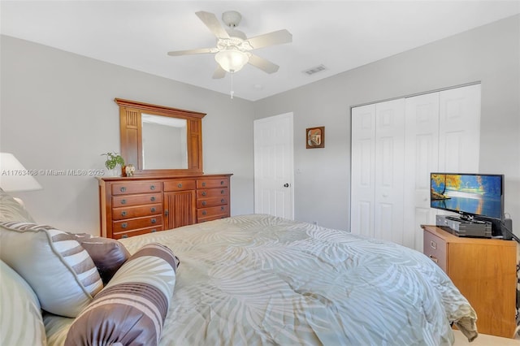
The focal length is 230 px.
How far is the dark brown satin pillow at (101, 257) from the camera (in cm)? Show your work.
Opposite edges: (69, 233), (104, 285)
Physical size ~ 26.4 cm
Size in pixels = sqrt((104 - 69)**2 + (285 - 233)**2) = 63 px
Distance = focal length * physical size / size in pixels = 230 * 26.4 / 63 = 96.4 cm
